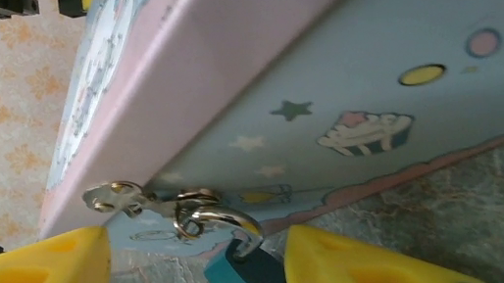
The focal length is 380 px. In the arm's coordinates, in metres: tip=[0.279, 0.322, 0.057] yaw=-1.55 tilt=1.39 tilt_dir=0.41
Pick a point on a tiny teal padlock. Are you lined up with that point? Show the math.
Tiny teal padlock: at (247, 279)
Going straight down, the gripper lands at: (198, 243)
Offset right in the image: about -0.015 m (as if seen from straight overhead; perspective puts the point's pixel right of the landing spot)
Offset up in the image: about -0.003 m
Image right, in the arm's axes = (cos(yaw), sin(yaw)) = (cos(-1.55), sin(-1.55)) = (0.021, -1.000)
Image up, in the arm's axes = (-sin(yaw), cos(yaw)) = (1.000, 0.021)
Move = offset right * image right + offset up * image up = -0.015 * (0.021, -1.000) + (-0.003) * (1.000, 0.021) = (-0.003, 0.015) m
Target = tip + move = (0.279, 0.322) + (-0.003, 0.015) = (0.276, 0.337) m
Length of the move = sqrt((-0.003)^2 + 0.015^2) = 0.015 m
Lined up (within 0.02 m)? 0.015 < 0.02, so yes
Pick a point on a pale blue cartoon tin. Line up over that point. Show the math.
Pale blue cartoon tin: at (350, 34)
Going straight down, the gripper lands at: (198, 243)
Offset right in the image: about 0.062 m
Offset up in the image: about 0.008 m
Image right, in the arm's axes = (cos(yaw), sin(yaw)) = (cos(-1.55), sin(-1.55)) = (0.021, -1.000)
Image up, in the arm's axes = (-sin(yaw), cos(yaw)) = (1.000, 0.021)
Move = offset right * image right + offset up * image up = 0.062 * (0.021, -1.000) + 0.008 * (1.000, 0.021) = (0.009, -0.062) m
Target = tip + move = (0.279, 0.322) + (0.009, -0.062) = (0.288, 0.260) m
Length of the move = sqrt(0.009^2 + (-0.062)^2) = 0.063 m
Lined up before the move (within 0.02 m)? 0.063 >= 0.02, so no
